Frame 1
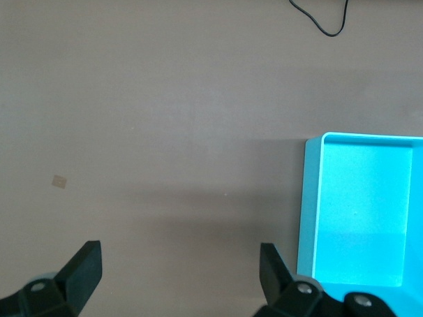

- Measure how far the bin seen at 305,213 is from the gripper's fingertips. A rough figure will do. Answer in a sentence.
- The bin seen at 305,213 sits 434 mm from the gripper's fingertips.
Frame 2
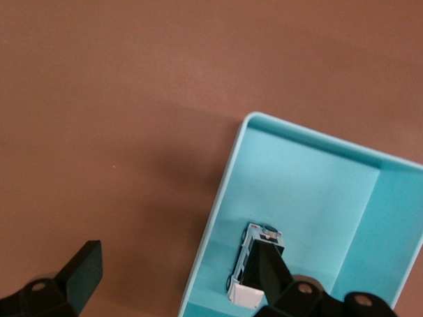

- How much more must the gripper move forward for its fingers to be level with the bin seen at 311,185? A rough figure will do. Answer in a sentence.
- The gripper's remaining advance to be level with the bin seen at 311,185 is 238 mm.
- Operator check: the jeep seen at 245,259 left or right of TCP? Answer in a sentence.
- In the photo, the jeep seen at 245,259 is found to the right of the gripper.
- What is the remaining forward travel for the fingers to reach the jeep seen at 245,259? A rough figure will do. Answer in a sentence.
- Projected onto the approach axis, the distance from the fingertips to the jeep seen at 245,259 comes to 202 mm.
